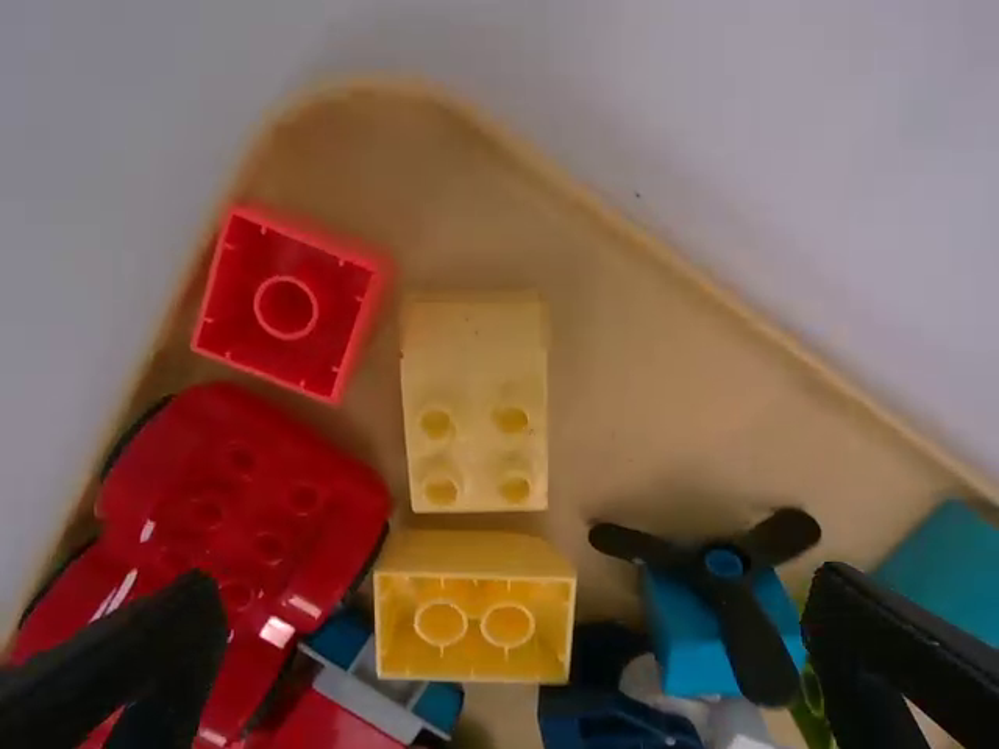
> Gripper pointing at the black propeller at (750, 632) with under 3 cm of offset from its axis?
no
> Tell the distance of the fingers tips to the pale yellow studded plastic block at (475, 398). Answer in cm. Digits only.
5.3
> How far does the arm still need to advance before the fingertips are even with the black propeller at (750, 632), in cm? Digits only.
2.5
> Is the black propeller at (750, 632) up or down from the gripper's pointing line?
down
